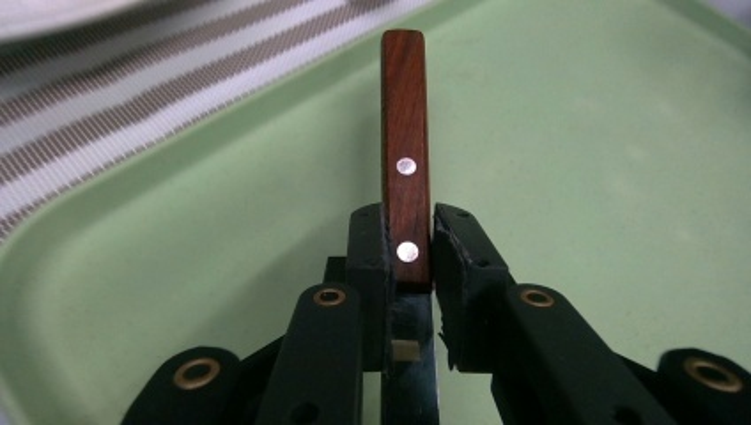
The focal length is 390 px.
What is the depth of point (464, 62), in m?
0.193
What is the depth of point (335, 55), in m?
0.165
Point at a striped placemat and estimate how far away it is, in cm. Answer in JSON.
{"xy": [110, 84], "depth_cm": 15.0}
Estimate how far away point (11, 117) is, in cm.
13.6
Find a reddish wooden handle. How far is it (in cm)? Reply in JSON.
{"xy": [402, 45], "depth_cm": 12.7}
